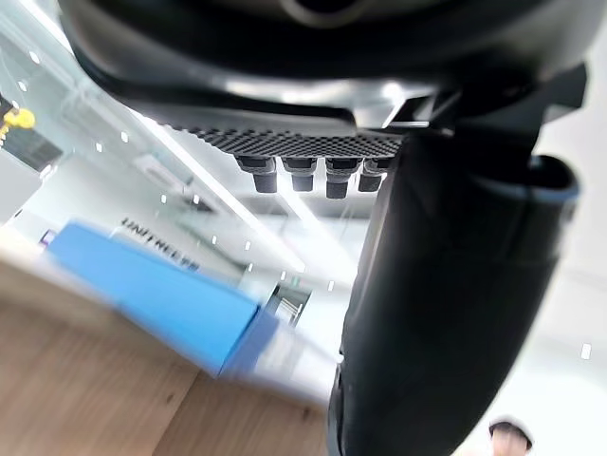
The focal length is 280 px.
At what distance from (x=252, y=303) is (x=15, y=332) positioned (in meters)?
0.27

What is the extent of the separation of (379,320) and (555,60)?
0.181 ft

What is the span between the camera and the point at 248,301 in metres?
0.25

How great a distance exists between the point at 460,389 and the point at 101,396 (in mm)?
491

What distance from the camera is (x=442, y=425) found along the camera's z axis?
66 millimetres

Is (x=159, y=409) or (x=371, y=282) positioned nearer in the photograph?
(x=371, y=282)

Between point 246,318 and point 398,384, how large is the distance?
19.9cm

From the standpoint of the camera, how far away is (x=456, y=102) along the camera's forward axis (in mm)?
49

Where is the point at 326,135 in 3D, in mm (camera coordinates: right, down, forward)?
(2, -25, 68)

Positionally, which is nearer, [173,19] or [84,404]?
[173,19]

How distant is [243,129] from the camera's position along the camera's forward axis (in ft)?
0.22

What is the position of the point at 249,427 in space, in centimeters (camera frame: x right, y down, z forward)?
(-11.1, 31.2, 47.4)

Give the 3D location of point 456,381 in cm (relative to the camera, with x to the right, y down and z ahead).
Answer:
(3.0, 3.0, 6.1)

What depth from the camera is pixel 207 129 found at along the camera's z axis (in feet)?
0.21

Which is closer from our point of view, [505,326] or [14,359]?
[505,326]

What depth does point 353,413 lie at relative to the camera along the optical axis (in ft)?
0.24

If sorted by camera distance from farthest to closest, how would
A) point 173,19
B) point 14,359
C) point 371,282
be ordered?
point 14,359 → point 371,282 → point 173,19

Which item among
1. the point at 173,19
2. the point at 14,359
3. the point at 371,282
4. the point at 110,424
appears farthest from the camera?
the point at 110,424

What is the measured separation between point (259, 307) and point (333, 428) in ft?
0.59

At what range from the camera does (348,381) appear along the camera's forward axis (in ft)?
0.24

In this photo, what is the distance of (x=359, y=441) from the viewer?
0.243 ft

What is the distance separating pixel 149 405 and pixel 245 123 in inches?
20.65

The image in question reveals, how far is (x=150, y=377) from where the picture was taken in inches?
16.97
